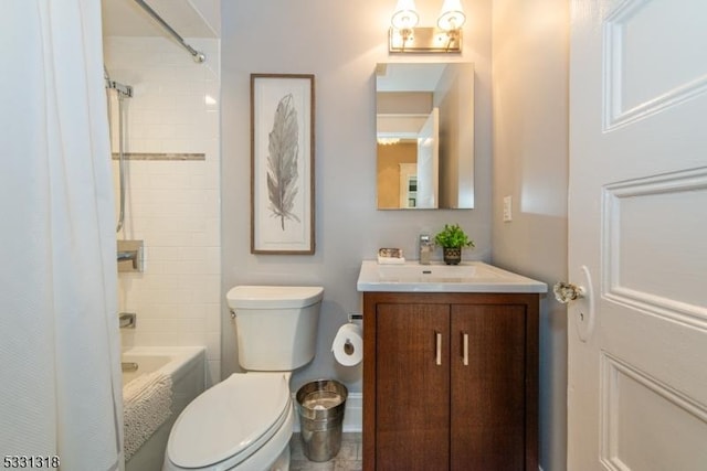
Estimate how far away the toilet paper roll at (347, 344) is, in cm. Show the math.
Opposite edges: (347, 322), (347, 366)
Physical span ≈ 19.4 cm
Span in pixels = 366 − 322 = 44 px
Focal length ≈ 290 px
Distance from the camera = focal length × physical span / span in pixels = 290 × 19.4 / 44 = 127.9 cm
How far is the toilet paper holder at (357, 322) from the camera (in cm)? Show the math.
Opposite edges: (356, 313), (351, 354)
Physical span ≈ 20.1 cm
Span in pixels = √((356 − 351)² + (354 − 313)²) = 41 px
Distance from the camera = focal length × physical span / span in pixels = 290 × 20.1 / 41 = 142.2 cm
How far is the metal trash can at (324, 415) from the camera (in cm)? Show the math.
Opposite edges: (321, 379), (321, 462)
Physical span ≈ 39.1 cm
Span in pixels = 462 − 379 = 83 px
Distance from the camera = focal length × physical span / span in pixels = 290 × 39.1 / 83 = 136.6 cm
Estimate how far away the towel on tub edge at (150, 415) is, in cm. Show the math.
Opposite edges: (167, 373), (125, 460)
Physical span ≈ 38.0 cm
Span in pixels = √((167 − 125)² + (460 − 373)²) = 97 px
Distance from the camera = focal length × physical span / span in pixels = 290 × 38.0 / 97 = 113.6 cm
